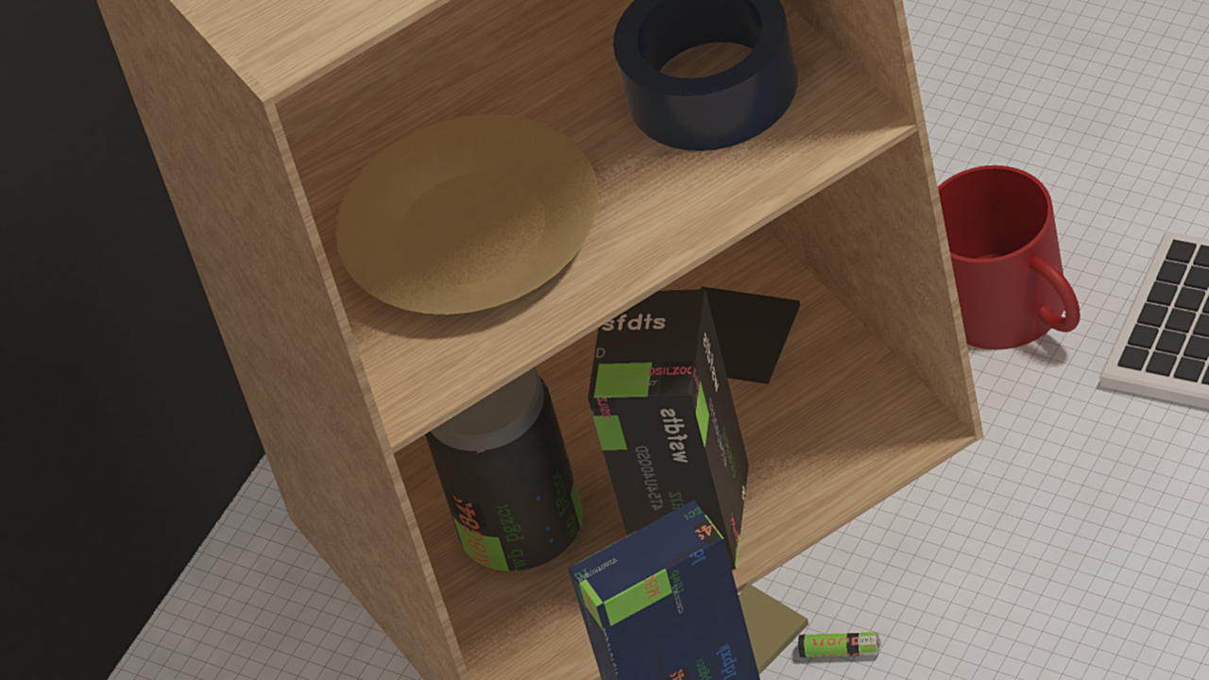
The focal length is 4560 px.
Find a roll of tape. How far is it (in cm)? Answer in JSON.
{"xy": [712, 98], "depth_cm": 270.7}
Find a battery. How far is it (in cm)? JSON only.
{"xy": [839, 644], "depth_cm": 284.3}
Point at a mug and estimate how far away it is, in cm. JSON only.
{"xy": [1006, 257], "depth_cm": 292.9}
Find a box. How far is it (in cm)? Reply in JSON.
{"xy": [669, 415], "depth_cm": 279.4}
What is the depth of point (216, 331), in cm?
350.4
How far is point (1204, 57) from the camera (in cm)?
313.2
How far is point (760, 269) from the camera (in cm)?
307.0
